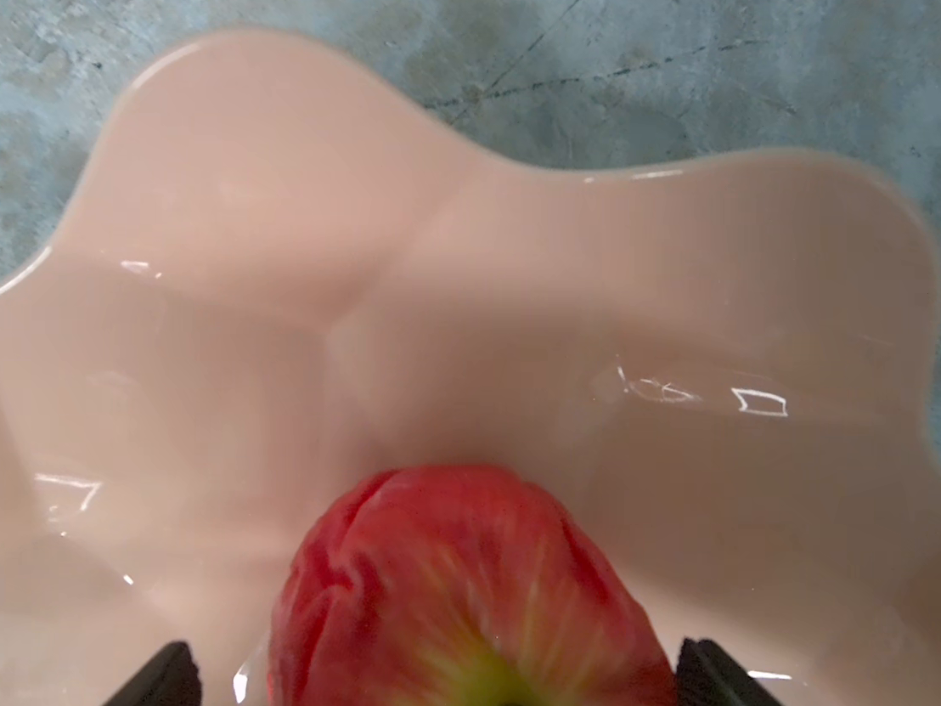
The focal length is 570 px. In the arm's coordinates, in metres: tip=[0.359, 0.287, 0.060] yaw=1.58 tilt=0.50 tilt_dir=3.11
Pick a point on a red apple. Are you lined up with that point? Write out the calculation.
Red apple: pixel (461, 640)
Spot straight below the gripper: (428, 673)
Offset right in the image ≈ 0.004 m
Offset up in the image ≈ 0.013 m
Image right, in the arm's axes = (cos(yaw), sin(yaw)) = (cos(1.58), sin(1.58)) = (-0.009, 1.000)
Image up, in the arm's axes = (-sin(yaw), cos(yaw)) = (-1.000, -0.009)
Move = offset right · image right + offset up · image up = 0.004 · (-0.009, 1.000) + 0.013 · (-1.000, -0.009) = (-0.013, 0.004) m
Target = tip + move = (0.359, 0.287) + (-0.013, 0.004) = (0.346, 0.291) m
Length of the move = √((-0.013)² + 0.004²) = 0.014 m
Lined up (within 0.02 m)? 0.014 < 0.02, so yes
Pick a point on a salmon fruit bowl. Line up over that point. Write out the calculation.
Salmon fruit bowl: pixel (215, 287)
Spot straight below the gripper: (428, 673)
Offset right in the image ≈ -0.037 m
Offset up in the image ≈ 0.060 m
Image right, in the arm's axes = (cos(yaw), sin(yaw)) = (cos(1.58), sin(1.58)) = (-0.009, 1.000)
Image up, in the arm's axes = (-sin(yaw), cos(yaw)) = (-1.000, -0.009)
Move = offset right · image right + offset up · image up = -0.037 · (-0.009, 1.000) + 0.060 · (-1.000, -0.009) = (-0.060, -0.038) m
Target = tip + move = (0.359, 0.287) + (-0.060, -0.038) = (0.299, 0.249) m
Length of the move = √((-0.060)² + (-0.038)²) = 0.071 m
Lined up before the move (within 0.02 m)? 0.071 ≥ 0.02, so no
